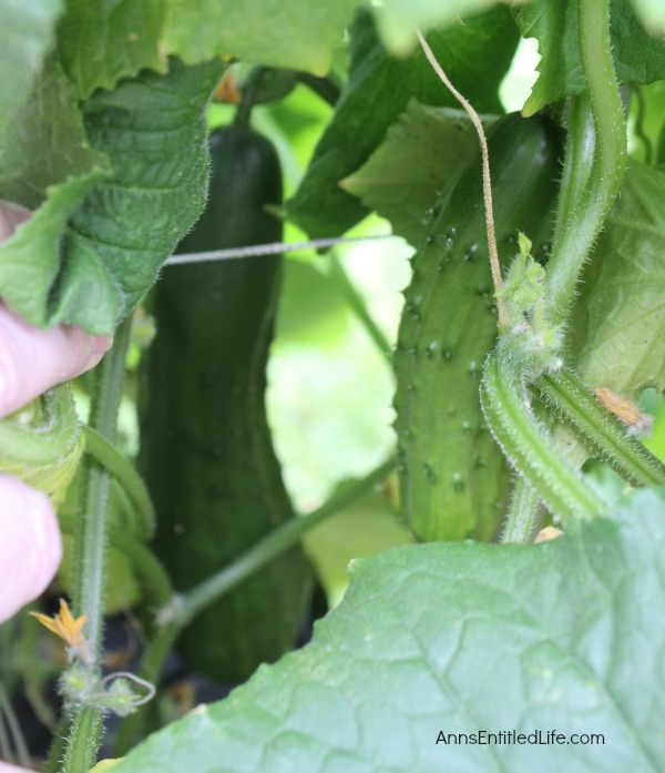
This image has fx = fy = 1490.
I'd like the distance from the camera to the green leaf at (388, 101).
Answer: 0.434 m
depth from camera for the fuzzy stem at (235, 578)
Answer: 0.504 m
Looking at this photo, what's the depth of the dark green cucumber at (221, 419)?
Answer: 0.512 m
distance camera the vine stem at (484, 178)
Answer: 0.362 m
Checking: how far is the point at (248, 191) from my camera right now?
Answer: 0.484 m
